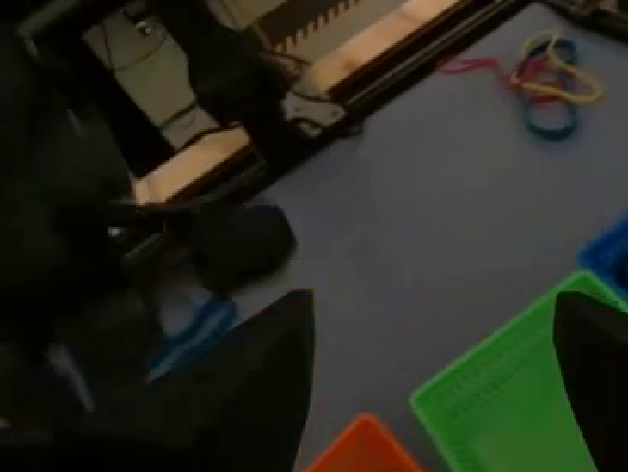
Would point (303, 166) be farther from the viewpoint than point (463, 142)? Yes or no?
Yes.
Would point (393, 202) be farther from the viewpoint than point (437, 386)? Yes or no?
Yes.
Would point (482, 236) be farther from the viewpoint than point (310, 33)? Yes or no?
No.
